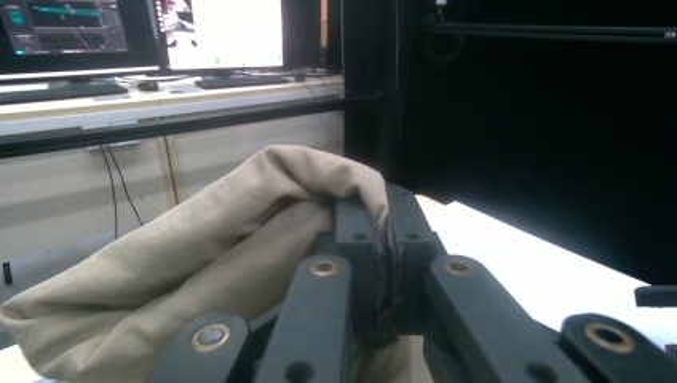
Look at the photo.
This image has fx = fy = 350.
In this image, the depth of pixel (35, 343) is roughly 0.097 m.
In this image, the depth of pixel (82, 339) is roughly 0.099 m.
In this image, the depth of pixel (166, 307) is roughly 0.100 m.
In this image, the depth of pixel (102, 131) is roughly 0.946 m.
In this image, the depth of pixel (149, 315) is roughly 0.099 m.
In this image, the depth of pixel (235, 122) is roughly 1.169 m.
